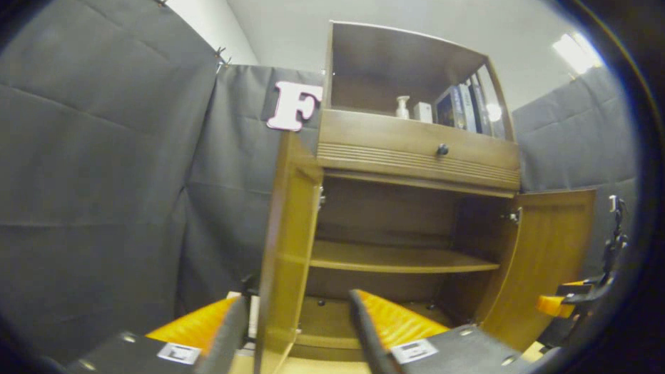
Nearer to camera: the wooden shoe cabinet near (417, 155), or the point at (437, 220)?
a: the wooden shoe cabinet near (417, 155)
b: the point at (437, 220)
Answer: a
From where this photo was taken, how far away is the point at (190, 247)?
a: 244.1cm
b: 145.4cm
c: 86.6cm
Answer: c
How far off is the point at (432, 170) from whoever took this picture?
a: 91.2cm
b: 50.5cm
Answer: b
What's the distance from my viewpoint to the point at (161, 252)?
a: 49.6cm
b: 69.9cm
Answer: b
